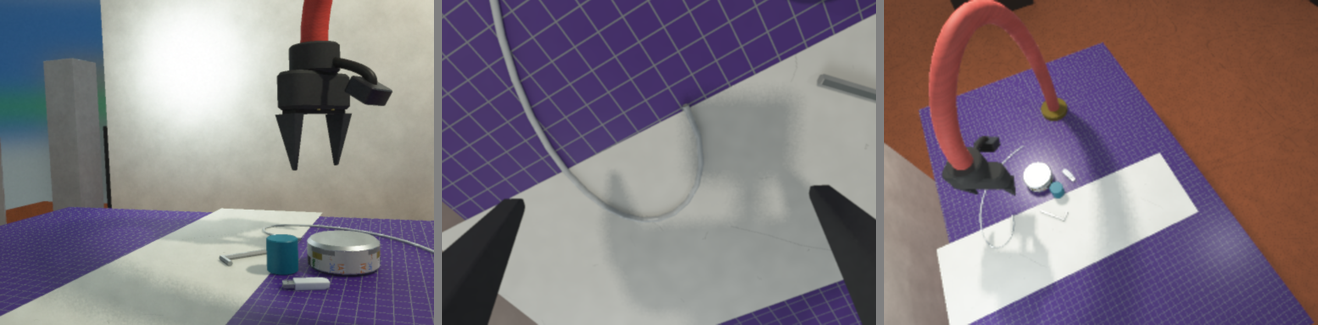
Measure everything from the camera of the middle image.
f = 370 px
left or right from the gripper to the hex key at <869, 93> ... Right.
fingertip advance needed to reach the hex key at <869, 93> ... 104 millimetres.
